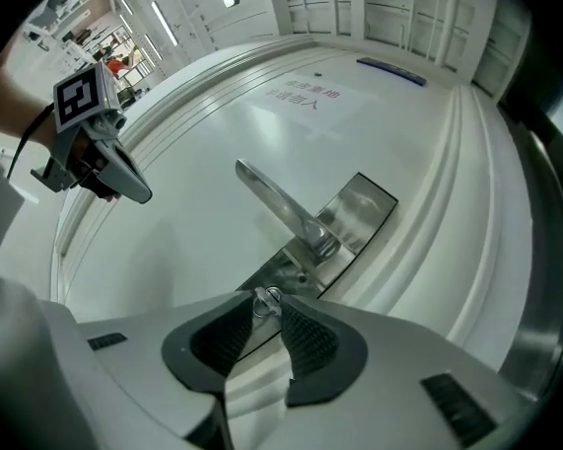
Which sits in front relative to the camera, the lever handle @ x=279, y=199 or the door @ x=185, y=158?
The lever handle
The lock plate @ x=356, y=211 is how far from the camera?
Approximately 18.0 cm
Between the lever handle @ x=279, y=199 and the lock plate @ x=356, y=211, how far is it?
Approximately 11.1 cm
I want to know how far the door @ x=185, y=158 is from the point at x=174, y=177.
Approximately 5.4 cm
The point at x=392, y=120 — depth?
Approximately 23.7 cm
